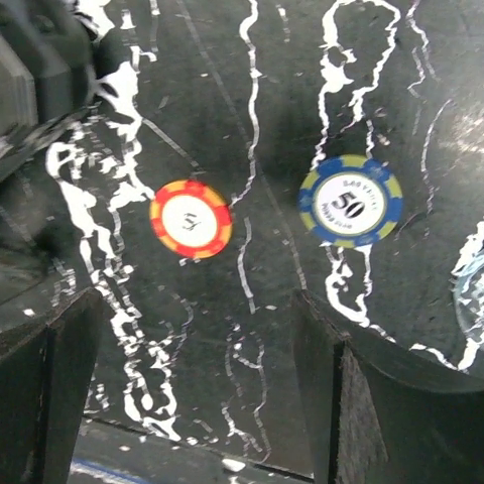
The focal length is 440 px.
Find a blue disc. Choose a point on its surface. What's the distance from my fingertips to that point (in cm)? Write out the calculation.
Where the fingertips would meet: pixel (193, 298), depth ≈ 14.9 cm
Blue disc: pixel (350, 194), depth ≈ 17.2 cm
Forward = object depth - fingertip depth = 17.2 - 14.9 = 2.3 cm
Right of the fingertips ≈ 6.1 cm
Down from the fingertips ≈ -3.8 cm
Distance = √(forward² + right² + down²) = √(2.3² + 6.1² + (-3.8)²) = 7.5 cm
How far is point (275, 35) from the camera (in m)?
0.155
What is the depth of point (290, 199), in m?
0.185
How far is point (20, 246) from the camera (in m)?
0.232
